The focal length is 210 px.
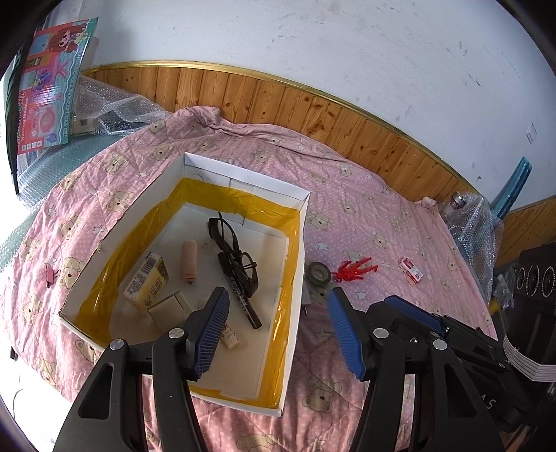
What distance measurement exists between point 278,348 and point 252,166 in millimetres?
466

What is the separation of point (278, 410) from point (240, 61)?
76.9cm

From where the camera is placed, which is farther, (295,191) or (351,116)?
(351,116)

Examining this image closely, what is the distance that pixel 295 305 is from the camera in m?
0.209

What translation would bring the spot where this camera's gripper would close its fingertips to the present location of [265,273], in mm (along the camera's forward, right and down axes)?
(223, -21, 29)

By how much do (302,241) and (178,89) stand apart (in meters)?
0.687

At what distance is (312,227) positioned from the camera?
1.544ft

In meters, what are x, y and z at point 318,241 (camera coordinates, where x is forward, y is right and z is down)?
(0.439, 0.083, 0.011)

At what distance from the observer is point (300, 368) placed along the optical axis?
10.37 inches

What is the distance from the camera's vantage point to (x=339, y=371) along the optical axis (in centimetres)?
27.0

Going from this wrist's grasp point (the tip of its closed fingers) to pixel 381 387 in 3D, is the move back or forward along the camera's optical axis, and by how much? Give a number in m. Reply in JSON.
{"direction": "back", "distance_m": 0.081}

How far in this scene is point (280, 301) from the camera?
30.5 cm

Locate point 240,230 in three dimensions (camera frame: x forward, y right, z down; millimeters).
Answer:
(396, -71, -10)

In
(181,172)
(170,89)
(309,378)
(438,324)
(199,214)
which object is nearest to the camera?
(438,324)

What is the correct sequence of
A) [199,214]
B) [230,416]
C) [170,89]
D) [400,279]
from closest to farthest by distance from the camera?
[230,416] < [199,214] < [400,279] < [170,89]

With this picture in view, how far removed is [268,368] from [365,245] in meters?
0.370

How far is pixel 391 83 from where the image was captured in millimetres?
470

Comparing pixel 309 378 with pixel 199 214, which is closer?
pixel 309 378

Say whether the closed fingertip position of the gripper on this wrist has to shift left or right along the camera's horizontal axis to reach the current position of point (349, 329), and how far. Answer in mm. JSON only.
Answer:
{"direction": "right", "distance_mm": 31}

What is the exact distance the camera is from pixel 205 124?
0.602 meters

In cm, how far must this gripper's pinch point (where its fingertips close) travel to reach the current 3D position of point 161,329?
17.3

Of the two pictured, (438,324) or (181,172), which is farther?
(181,172)

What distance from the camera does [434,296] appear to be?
0.443 metres

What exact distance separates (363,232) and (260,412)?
47.7 cm

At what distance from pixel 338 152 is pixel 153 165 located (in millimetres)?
579

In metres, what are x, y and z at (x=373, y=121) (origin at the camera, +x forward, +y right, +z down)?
(0.574, 0.311, -0.373)

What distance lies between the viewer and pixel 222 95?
1.859 feet
